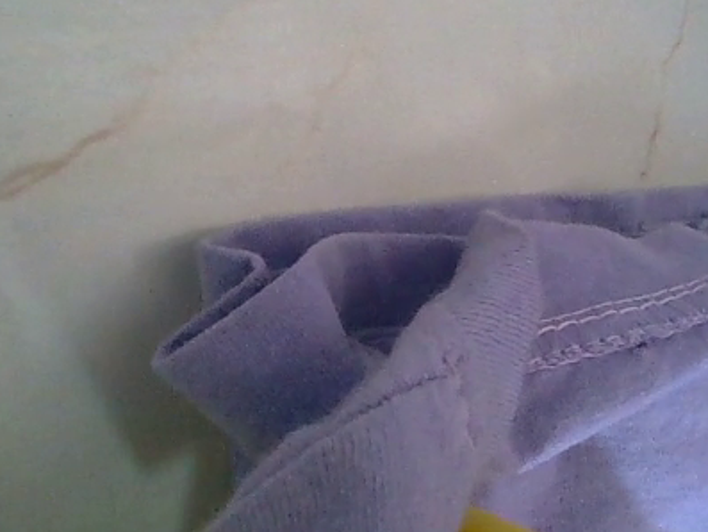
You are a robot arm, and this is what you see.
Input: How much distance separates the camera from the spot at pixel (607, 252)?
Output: ~107 mm
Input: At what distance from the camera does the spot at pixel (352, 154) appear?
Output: ~105 mm
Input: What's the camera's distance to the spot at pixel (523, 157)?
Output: ~129 mm
